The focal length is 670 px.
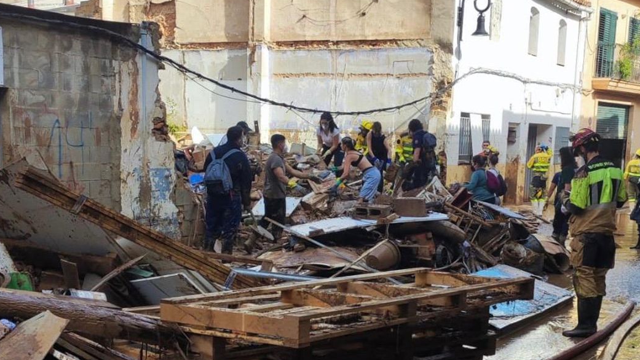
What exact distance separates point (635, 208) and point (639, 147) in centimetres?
1520

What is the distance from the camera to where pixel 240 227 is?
9.86m

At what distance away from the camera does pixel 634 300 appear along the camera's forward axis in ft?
27.0

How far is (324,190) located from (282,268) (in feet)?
13.5

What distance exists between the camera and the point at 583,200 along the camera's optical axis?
6.45 m

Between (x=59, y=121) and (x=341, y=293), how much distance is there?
16.2 feet

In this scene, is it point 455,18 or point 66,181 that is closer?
point 66,181

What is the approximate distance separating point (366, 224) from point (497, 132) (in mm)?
11425

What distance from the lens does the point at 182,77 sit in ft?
60.1

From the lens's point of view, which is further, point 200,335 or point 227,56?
point 227,56

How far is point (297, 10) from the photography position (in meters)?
17.2

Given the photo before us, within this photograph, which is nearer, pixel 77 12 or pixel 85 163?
pixel 85 163

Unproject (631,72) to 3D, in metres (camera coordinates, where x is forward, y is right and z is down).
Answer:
(23.35, 10.87, -3.75)

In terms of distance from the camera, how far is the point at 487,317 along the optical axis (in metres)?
5.72

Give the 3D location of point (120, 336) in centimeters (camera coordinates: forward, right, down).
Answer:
(414, -122, 96)

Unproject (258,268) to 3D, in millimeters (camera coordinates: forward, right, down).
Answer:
(7066, -643, 930)

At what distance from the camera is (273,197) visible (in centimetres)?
936

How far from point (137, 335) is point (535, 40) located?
1827cm

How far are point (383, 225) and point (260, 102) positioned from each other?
31.9 feet

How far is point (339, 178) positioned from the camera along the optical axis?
430 inches

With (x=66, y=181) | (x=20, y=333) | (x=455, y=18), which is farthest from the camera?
(x=455, y=18)

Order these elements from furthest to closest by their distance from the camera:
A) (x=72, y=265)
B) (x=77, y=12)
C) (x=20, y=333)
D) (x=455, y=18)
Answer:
(x=77, y=12)
(x=455, y=18)
(x=72, y=265)
(x=20, y=333)

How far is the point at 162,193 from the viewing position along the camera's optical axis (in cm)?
959
